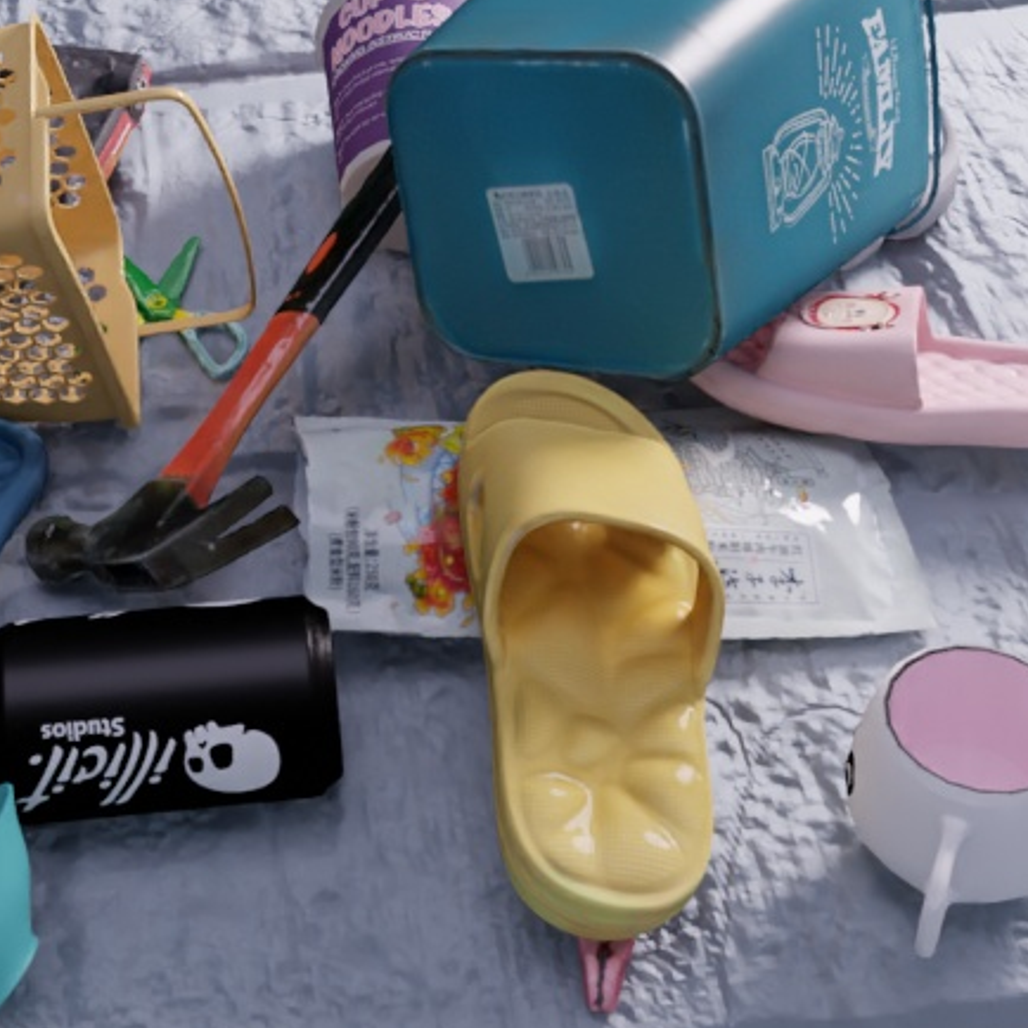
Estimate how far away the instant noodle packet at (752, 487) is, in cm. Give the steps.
Opposite edges: (300, 527), (904, 523)
Physical size ≈ 26.7 cm
Size in the image = √((904 − 300)² + (527 − 523)²) = 604 px
Focal length ≈ 2170 px
Distance from the camera = focal length × physical size ÷ size in the image = 2170 × 26.7 ÷ 604 = 95.9 cm
